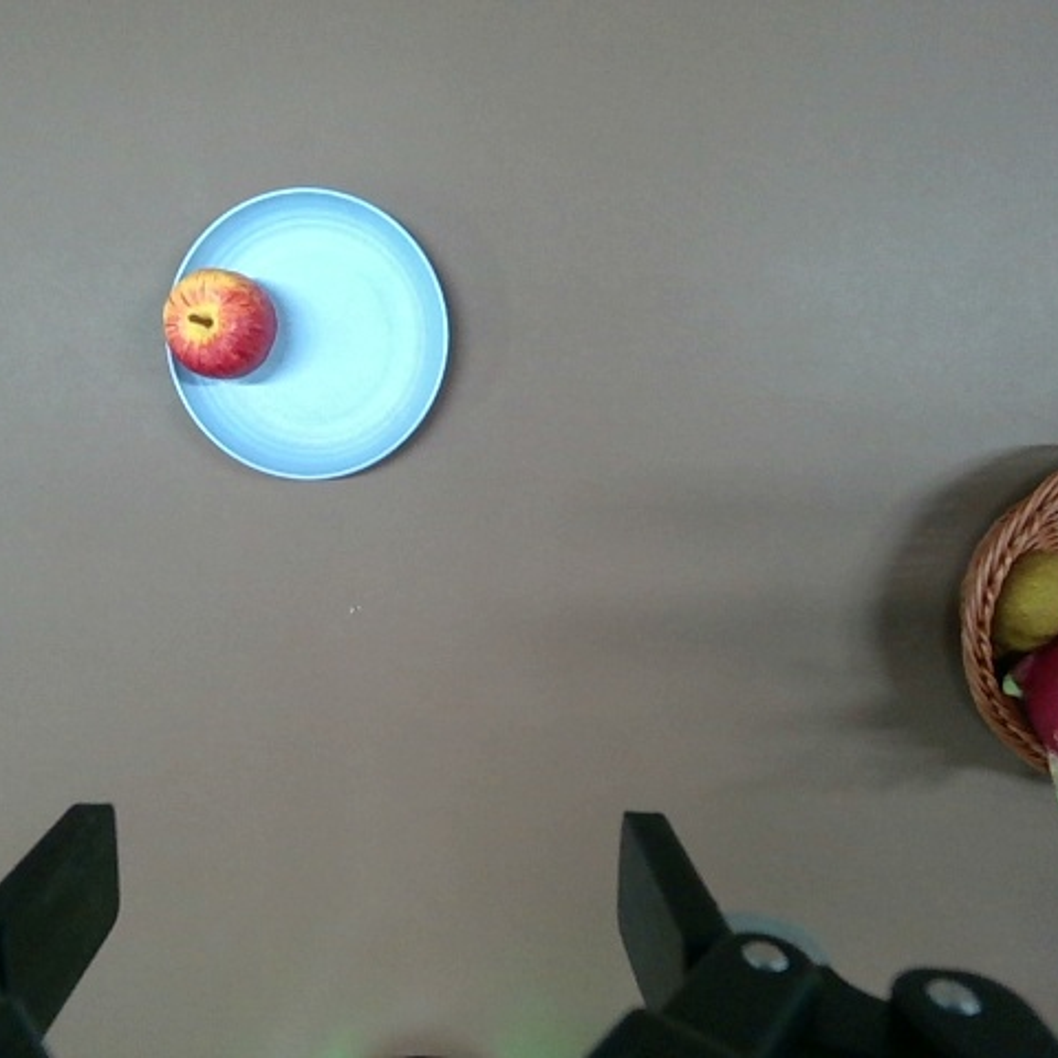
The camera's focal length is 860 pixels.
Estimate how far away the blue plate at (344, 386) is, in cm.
59.8
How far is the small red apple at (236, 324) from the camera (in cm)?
56.8
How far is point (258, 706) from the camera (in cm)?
67.0
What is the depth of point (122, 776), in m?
0.686
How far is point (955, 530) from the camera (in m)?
0.621
